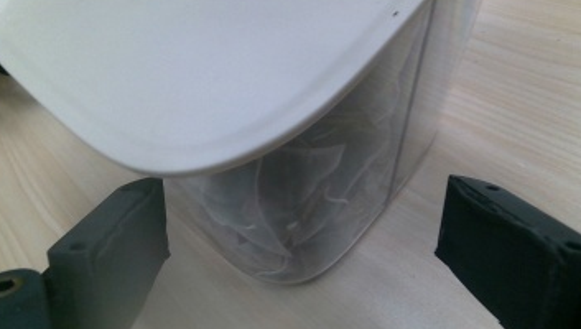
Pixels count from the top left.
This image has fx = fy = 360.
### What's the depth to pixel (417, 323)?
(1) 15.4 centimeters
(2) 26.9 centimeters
1

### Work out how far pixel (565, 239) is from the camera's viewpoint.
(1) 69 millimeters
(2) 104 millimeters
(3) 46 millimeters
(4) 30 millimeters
1

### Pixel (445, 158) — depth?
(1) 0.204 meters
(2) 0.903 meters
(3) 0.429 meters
1

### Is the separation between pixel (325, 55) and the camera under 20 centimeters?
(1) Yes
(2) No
1

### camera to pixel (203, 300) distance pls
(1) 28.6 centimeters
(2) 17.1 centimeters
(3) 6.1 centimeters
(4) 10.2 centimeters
2

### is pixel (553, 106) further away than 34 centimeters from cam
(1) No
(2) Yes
1

